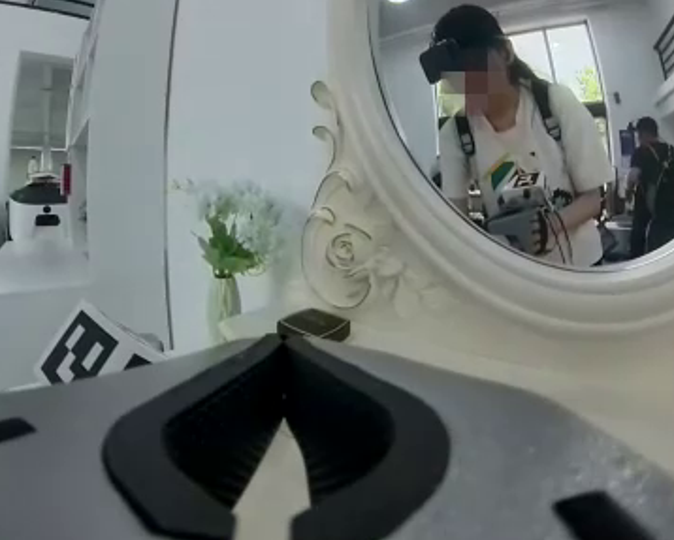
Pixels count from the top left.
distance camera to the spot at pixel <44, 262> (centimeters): 77.1
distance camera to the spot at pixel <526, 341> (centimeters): 27.3
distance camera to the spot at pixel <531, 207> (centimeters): 25.9
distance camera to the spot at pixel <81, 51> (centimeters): 71.0
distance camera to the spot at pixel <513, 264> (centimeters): 26.0
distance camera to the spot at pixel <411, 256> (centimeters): 32.7
